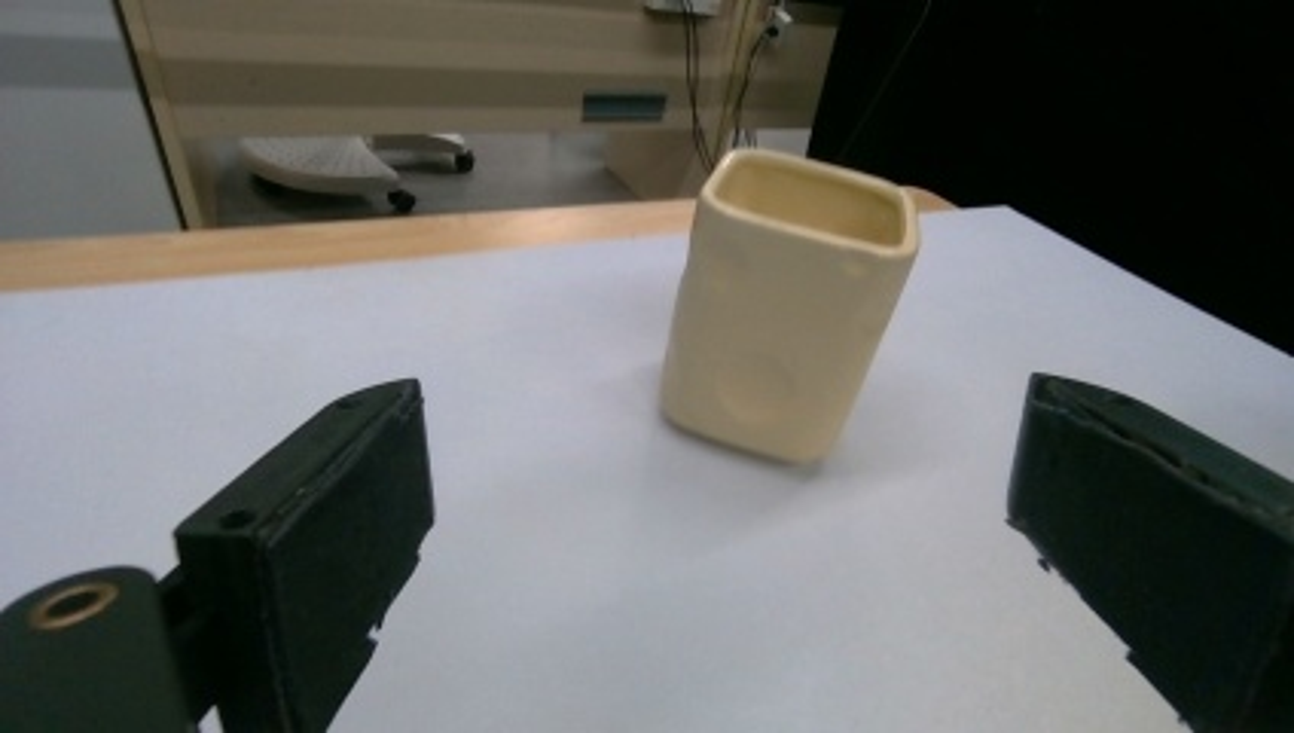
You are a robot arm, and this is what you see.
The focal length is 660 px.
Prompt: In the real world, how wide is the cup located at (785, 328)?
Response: 0.080 meters.

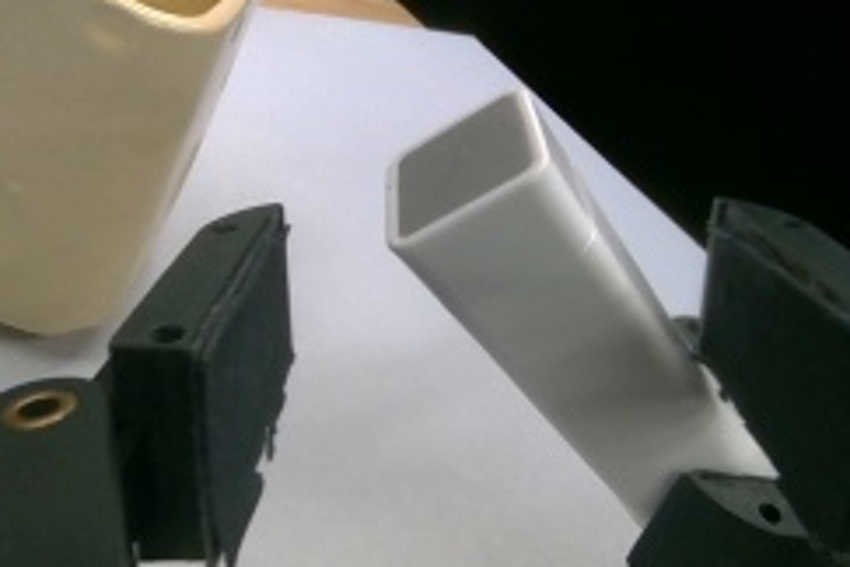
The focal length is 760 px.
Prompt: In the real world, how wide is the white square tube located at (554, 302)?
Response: 0.021 meters.

